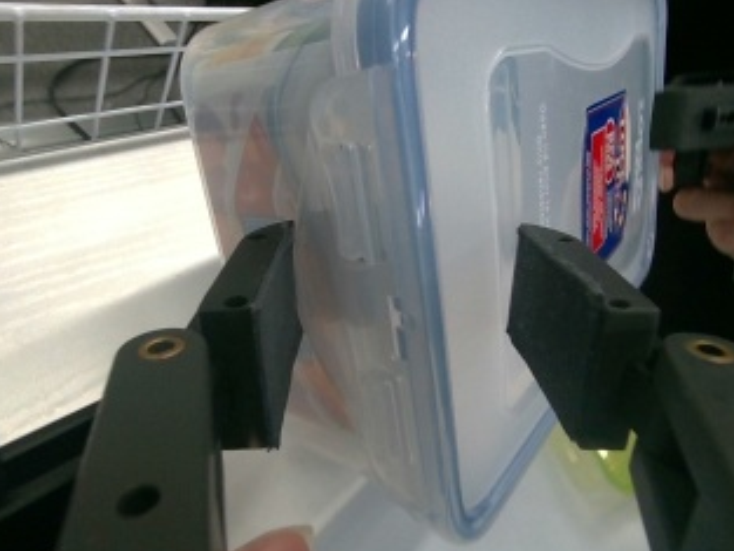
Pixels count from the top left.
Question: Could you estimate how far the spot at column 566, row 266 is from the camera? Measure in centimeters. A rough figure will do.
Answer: 9cm

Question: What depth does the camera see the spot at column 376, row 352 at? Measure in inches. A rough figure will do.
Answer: 5in

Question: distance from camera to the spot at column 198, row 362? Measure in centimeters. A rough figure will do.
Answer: 7cm

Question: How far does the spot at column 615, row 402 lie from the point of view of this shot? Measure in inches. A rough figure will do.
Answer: 3in

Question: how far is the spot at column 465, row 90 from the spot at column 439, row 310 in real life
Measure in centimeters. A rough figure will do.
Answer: 5cm

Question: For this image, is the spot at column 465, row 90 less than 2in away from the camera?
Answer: nope

